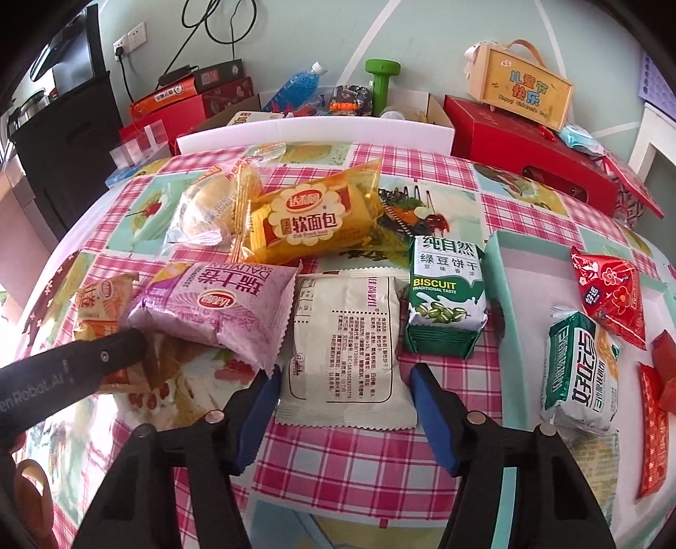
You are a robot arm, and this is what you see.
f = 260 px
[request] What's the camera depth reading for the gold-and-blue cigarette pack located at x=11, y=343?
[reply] no gold-and-blue cigarette pack in this image
[request] Which is more close to camera, the puffy purple plastic roll packet located at x=211, y=312 or the point at x=402, y=169?
[reply] the puffy purple plastic roll packet located at x=211, y=312
[request] Based on this photo, what's the distance between the yellow soft-bread packet located at x=312, y=215 and the point at x=372, y=512?
[reply] around 15.6 cm
[request] Locate a pale teal tray with one point.
[reply] x=502, y=295
